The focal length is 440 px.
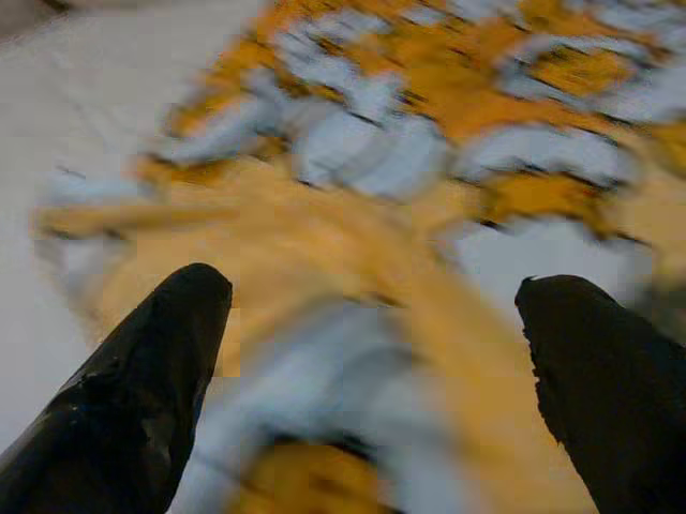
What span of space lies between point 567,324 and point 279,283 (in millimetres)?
200

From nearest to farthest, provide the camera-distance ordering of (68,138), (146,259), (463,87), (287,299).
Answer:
(287,299)
(146,259)
(463,87)
(68,138)

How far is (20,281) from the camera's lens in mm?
395

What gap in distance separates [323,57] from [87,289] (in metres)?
0.438

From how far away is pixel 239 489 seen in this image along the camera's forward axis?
19.3cm

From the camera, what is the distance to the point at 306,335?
0.227 m

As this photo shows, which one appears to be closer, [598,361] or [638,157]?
[598,361]

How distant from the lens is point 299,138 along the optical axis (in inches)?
18.70

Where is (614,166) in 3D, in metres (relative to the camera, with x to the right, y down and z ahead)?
(0.231, -0.074, 0.368)

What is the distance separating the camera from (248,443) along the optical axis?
0.650 ft

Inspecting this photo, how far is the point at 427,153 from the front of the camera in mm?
425

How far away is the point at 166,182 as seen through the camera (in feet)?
1.498

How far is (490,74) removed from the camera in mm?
509

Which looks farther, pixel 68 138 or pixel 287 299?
pixel 68 138

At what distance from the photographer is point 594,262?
30.4 cm

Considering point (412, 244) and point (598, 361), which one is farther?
point (412, 244)

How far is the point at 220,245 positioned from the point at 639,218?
31.1 cm

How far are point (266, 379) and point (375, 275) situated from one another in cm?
9.7

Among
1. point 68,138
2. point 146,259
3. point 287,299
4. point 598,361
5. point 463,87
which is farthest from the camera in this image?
point 68,138

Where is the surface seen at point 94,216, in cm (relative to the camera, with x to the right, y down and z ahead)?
(-19.6, -3.0, 34.6)

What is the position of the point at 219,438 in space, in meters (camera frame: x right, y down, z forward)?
(-0.057, 0.085, 0.201)

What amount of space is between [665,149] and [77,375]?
1.503 feet

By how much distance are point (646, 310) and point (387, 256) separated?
0.165m
